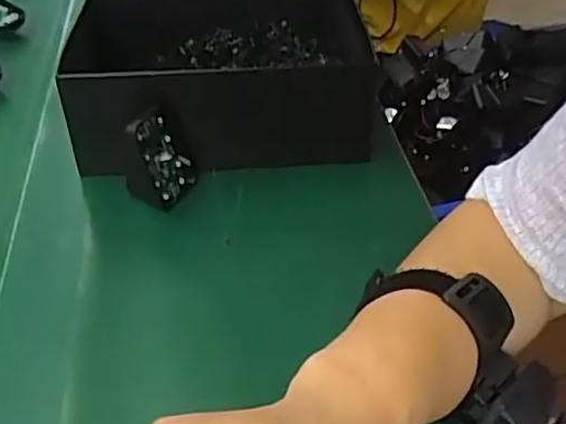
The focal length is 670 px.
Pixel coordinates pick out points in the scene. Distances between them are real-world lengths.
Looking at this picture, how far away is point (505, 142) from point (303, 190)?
38.8 centimetres

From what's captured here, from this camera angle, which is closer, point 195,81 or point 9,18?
point 195,81

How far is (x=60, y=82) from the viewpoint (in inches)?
18.55

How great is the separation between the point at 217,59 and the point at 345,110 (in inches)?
6.30

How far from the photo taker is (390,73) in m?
0.870

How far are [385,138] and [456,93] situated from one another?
0.356 m

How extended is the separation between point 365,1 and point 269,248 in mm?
664

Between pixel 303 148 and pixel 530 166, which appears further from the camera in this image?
pixel 303 148

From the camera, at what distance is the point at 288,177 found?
20.58 inches

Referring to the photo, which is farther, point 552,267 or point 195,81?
point 195,81

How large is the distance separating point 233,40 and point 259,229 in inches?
8.53

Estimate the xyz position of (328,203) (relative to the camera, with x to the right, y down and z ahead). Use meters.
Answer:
(0.034, -0.006, 0.501)

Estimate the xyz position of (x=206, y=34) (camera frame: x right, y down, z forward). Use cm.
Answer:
(-7.0, -16.2, 61.0)

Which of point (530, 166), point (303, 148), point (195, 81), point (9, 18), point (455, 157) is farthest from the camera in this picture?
point (455, 157)

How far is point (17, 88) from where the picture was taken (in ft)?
2.508

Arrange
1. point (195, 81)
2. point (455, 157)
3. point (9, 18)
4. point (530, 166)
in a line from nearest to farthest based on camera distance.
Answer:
point (530, 166) → point (195, 81) → point (9, 18) → point (455, 157)

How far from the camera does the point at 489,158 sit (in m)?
0.796

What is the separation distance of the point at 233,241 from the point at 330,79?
0.137 m

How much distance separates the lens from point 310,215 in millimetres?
491

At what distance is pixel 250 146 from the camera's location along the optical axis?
0.512 m

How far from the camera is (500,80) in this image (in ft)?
2.844

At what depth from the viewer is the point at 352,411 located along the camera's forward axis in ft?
0.769

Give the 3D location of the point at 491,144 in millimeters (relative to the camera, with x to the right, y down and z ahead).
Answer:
(250, -81, 798)
